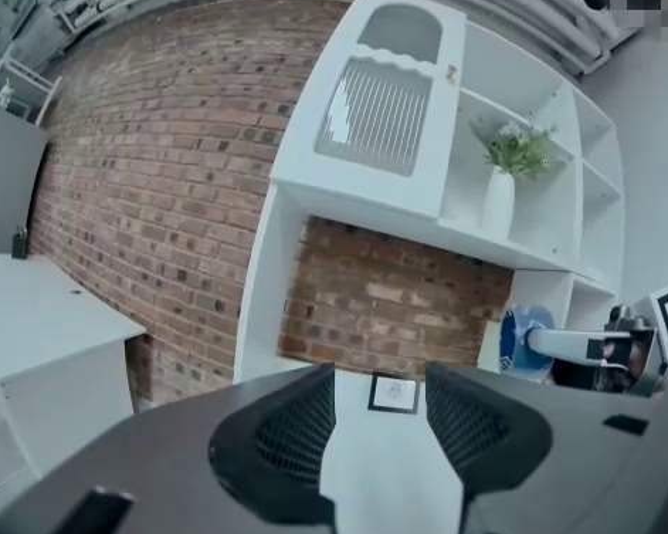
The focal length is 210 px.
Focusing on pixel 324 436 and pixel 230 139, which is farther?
pixel 230 139

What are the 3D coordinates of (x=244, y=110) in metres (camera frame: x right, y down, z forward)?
(-0.362, -0.579, 0.691)

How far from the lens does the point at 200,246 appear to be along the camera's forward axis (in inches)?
28.46

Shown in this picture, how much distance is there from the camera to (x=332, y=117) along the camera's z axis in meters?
0.352

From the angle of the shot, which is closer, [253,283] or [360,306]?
[253,283]

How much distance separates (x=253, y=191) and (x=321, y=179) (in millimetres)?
443

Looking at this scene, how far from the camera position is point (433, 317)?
66.7 centimetres

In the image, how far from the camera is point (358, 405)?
578 millimetres

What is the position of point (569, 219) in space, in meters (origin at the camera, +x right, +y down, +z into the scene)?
(0.590, -0.118, 0.335)

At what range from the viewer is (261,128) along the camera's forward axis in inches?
27.08

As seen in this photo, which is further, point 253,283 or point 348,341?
point 348,341

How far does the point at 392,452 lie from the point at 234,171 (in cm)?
103.9

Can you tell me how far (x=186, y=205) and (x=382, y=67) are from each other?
0.766 m

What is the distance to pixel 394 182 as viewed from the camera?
1.107ft

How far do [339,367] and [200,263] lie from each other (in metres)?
0.596

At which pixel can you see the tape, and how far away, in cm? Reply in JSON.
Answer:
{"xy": [529, 342], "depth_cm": 16.7}

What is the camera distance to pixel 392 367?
0.686 m

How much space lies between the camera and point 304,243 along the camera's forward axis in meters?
0.692
